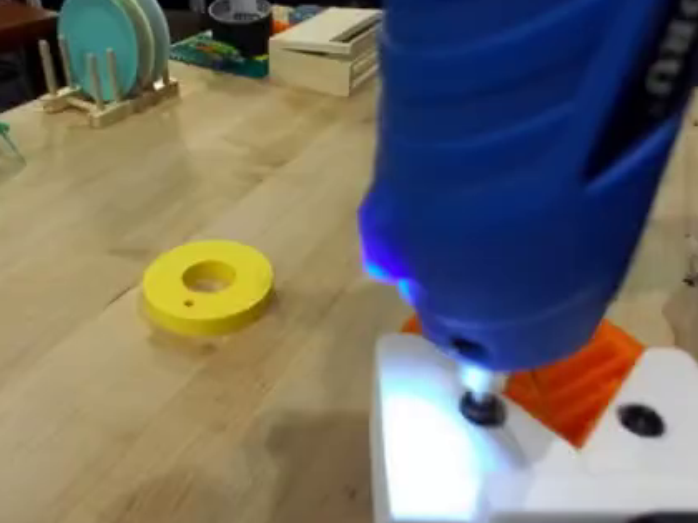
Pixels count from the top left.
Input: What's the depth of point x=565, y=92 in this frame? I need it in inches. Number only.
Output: 3.6
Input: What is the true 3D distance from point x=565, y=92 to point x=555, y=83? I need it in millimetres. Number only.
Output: 2
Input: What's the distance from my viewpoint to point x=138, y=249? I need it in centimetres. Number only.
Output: 46.9
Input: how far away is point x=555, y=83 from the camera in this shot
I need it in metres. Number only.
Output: 0.092
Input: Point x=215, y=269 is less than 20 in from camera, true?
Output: Yes.
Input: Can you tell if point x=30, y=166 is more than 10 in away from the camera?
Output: Yes.
